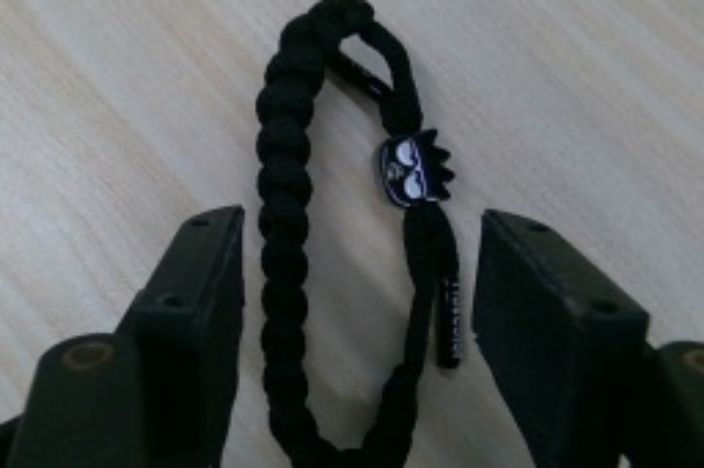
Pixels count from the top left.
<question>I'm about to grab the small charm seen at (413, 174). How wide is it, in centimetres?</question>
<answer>approximately 1.3 centimetres</answer>
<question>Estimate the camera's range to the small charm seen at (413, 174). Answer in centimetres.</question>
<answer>approximately 11.3 centimetres</answer>
